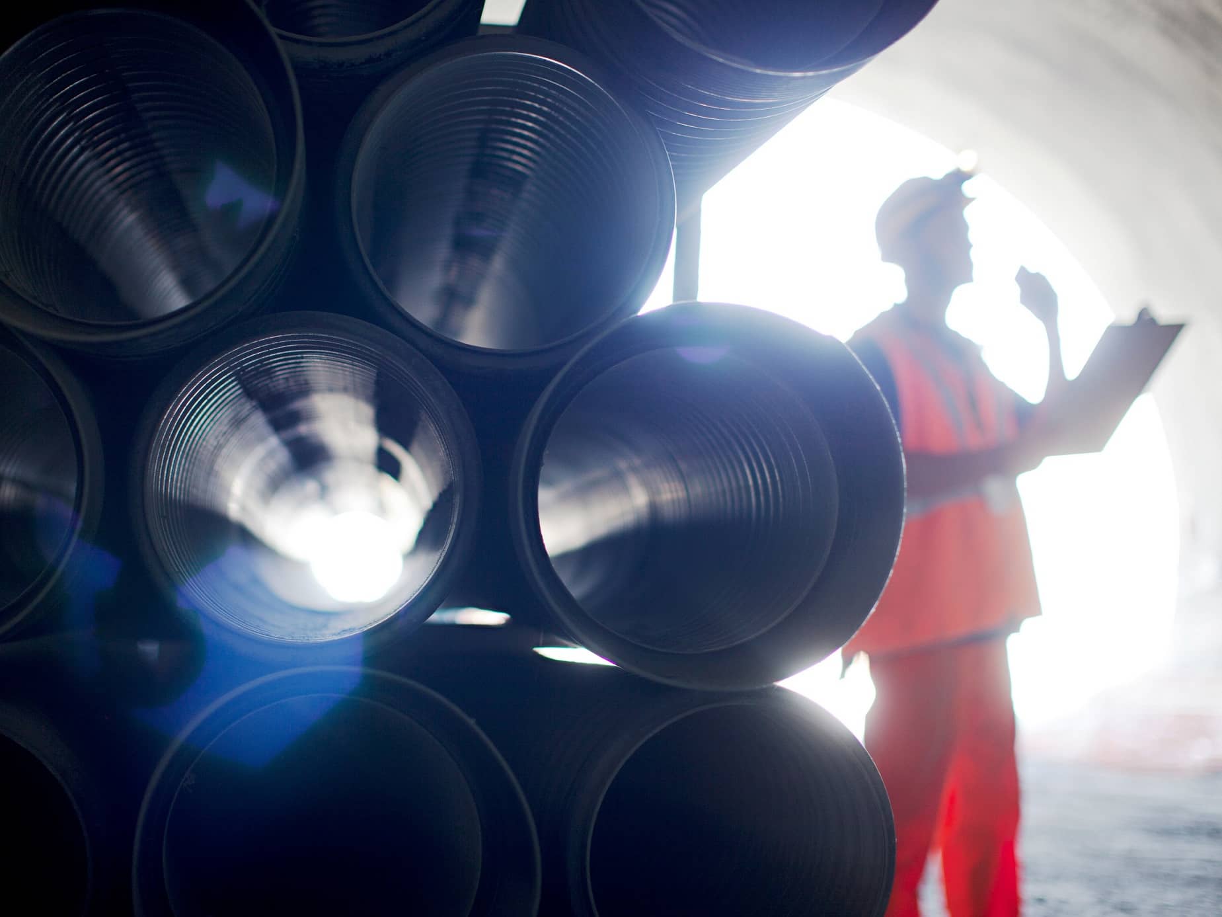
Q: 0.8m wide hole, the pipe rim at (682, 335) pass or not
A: yes
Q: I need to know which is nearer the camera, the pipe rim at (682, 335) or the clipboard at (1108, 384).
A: the pipe rim
